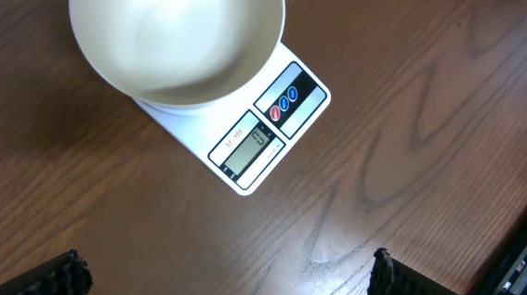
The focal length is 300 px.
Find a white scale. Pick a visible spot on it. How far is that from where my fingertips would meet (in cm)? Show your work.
Where the fingertips would meet: pixel (228, 273), depth ≈ 9.5 cm
White scale: pixel (241, 133), depth ≈ 31.6 cm
Forward = object depth − fingertip depth = 31.6 − 9.5 = 22.1 cm
Right of the fingertips ≈ 1.1 cm
Down from the fingertips ≈ -6.9 cm
Distance = √(forward² + right² + down²) = √(22.1² + 1.1² + (-6.9)²) = 23.2 cm
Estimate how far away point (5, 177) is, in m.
0.311
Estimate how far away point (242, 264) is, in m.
0.326
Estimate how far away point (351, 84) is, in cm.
35.0
